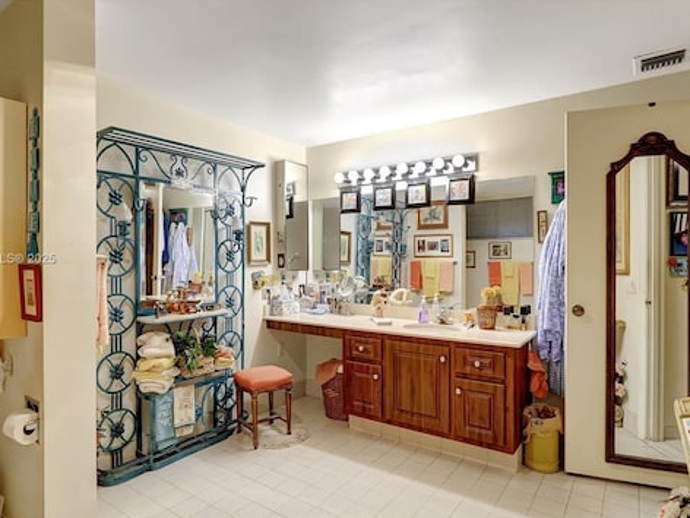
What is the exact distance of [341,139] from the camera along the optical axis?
4.15 metres

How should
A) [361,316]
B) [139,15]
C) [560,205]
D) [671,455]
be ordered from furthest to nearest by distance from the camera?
[361,316] → [560,205] → [671,455] → [139,15]

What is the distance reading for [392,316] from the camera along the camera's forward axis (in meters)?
3.83

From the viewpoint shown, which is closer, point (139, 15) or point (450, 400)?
point (139, 15)

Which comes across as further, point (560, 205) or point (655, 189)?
point (560, 205)

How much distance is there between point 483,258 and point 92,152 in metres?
2.69

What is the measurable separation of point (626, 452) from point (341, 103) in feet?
9.54

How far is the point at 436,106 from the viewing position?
327 cm

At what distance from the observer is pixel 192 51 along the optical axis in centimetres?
240

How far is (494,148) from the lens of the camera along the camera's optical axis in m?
3.39

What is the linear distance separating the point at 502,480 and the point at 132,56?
11.0 feet

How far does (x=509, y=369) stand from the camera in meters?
2.75

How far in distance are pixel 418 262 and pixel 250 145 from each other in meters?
1.80

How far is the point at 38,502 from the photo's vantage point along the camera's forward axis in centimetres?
179

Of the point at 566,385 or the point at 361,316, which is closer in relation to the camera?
the point at 566,385

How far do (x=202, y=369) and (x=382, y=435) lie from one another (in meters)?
1.45

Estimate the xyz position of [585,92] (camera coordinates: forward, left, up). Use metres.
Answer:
(3.03, -1.66, 1.15)

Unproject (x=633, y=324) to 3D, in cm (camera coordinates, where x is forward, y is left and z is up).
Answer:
(255, -168, -38)

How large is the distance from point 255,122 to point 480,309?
92.7 inches

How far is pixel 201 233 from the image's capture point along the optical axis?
10.8 feet

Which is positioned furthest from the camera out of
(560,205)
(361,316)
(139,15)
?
(361,316)

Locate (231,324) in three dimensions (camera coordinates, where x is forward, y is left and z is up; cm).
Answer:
(359, 95, -54)

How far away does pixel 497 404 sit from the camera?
2.81m
